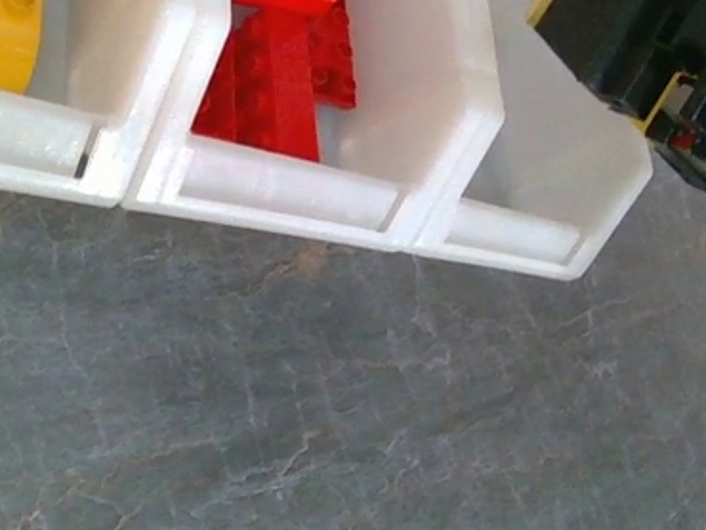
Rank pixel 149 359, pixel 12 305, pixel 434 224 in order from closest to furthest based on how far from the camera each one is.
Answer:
pixel 12 305 < pixel 149 359 < pixel 434 224

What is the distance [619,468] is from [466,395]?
12.1 cm

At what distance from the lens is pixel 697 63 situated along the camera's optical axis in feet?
0.77

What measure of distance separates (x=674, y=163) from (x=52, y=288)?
0.22 meters

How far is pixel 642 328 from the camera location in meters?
0.47

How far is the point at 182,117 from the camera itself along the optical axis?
0.721 ft

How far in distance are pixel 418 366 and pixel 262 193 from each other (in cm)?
12.4

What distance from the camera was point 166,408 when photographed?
257 millimetres

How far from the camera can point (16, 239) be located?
23.7 cm

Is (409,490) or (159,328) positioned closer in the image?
(159,328)

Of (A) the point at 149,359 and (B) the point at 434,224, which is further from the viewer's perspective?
(B) the point at 434,224

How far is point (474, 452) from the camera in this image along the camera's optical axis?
347 millimetres

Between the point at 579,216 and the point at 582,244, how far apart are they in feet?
0.05

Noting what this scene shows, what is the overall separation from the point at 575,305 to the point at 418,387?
0.14 meters

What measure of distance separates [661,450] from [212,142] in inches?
13.32

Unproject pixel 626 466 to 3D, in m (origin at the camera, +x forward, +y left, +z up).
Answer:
(0.420, -0.149, -0.110)

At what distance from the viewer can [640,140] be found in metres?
0.35

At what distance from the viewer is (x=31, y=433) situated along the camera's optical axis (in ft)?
0.74

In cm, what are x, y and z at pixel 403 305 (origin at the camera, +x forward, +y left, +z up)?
(34.1, -2.3, -1.8)

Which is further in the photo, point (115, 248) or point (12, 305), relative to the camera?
point (115, 248)

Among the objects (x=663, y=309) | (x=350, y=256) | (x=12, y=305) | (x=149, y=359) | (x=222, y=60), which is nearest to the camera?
(x=12, y=305)

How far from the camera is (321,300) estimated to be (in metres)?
0.31

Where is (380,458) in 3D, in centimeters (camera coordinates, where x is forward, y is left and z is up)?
(31.1, -1.1, -7.9)
